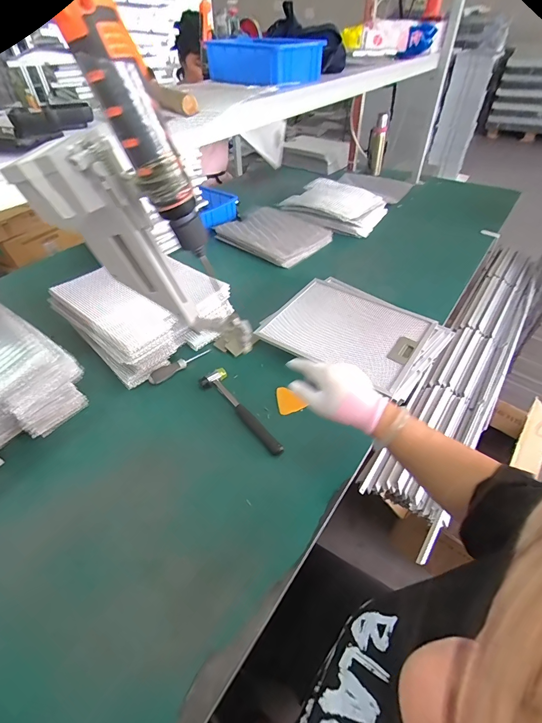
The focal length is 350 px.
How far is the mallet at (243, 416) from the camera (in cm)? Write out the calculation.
Edges: (203, 376), (282, 453)
Real span ≈ 22.5 cm
Span in the image = sqrt((282 - 203)^2 + (453 - 376)^2) = 110 px
Distance = focal length * real span / span in the image = 350 * 22.5 / 110 = 71.6 cm
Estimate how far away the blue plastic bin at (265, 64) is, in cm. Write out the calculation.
Edges: (207, 59), (322, 64)
Real span ≈ 27.4 cm
Span in the image = sqrt((322 - 207)^2 + (64 - 59)^2) = 115 px
Distance = focal length * real span / span in the image = 350 * 27.4 / 115 = 83.4 cm
